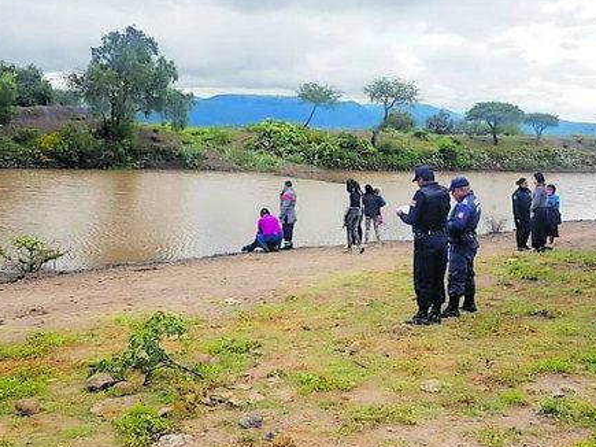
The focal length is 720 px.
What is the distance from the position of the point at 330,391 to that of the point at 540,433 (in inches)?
73.6

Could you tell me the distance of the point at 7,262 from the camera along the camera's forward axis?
57.2ft

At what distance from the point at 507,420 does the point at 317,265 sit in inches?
398

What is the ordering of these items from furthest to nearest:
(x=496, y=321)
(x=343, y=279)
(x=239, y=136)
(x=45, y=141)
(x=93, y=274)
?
(x=239, y=136), (x=45, y=141), (x=93, y=274), (x=343, y=279), (x=496, y=321)

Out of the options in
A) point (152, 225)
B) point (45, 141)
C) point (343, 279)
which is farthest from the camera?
point (45, 141)

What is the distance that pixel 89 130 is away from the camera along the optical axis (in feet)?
185

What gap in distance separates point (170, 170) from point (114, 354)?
46946mm

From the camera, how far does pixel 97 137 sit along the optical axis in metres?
55.9

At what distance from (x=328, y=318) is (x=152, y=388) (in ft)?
10.7

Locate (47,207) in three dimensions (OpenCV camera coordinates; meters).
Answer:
(-9.76, -0.62, 28.64)

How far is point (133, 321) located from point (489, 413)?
537 centimetres

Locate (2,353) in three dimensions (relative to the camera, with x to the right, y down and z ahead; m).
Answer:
(-3.26, 1.43, 8.16)

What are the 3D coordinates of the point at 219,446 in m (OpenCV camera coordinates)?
(-0.57, 1.64, 5.37)

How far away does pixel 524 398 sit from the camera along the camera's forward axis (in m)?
6.06

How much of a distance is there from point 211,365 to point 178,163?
165 feet

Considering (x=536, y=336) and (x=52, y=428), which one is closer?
(x=52, y=428)

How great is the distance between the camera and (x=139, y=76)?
54940 millimetres

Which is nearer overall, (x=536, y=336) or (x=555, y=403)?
(x=555, y=403)

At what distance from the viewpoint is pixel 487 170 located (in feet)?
224

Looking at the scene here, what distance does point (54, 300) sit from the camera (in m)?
12.3

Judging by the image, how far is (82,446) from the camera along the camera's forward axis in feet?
17.8

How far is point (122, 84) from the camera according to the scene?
55.7m
